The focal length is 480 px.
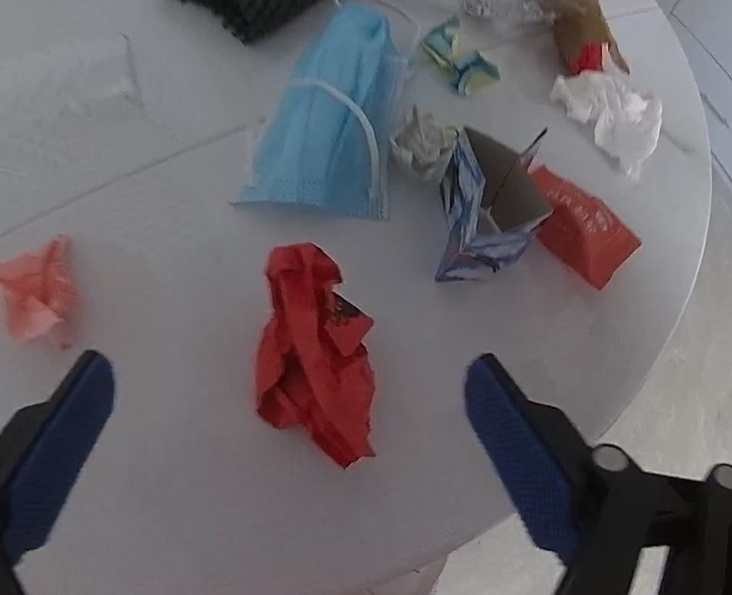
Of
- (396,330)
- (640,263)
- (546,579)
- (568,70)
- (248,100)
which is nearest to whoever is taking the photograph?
(396,330)

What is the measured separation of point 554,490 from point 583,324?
0.633ft

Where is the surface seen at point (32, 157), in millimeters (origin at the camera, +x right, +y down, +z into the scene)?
(-181, -74, 206)

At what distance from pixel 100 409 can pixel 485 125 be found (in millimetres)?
268

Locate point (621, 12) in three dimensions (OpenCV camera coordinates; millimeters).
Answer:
(304, -299, 408)

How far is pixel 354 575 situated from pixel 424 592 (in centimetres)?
26.6

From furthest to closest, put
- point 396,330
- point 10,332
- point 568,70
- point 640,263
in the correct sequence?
point 568,70 > point 640,263 > point 396,330 > point 10,332

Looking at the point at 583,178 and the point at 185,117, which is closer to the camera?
the point at 185,117

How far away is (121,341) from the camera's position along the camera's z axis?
0.19m

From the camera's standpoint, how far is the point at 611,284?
0.26 m

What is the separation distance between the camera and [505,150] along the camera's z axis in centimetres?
21.0

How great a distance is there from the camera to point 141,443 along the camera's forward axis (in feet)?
0.59

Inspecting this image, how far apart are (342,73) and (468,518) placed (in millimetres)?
222

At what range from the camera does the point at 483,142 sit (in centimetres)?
21.0

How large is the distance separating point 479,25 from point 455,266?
0.738ft

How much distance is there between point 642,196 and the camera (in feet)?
0.98

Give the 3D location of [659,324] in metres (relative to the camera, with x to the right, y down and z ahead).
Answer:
(0.190, 0.023, 0.264)

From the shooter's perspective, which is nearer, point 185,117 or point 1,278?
point 1,278

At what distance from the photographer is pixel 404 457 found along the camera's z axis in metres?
0.20

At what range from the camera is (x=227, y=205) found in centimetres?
22.4

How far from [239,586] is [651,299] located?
0.28 meters

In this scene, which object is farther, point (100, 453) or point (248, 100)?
point (248, 100)

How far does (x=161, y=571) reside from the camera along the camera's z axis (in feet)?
0.53
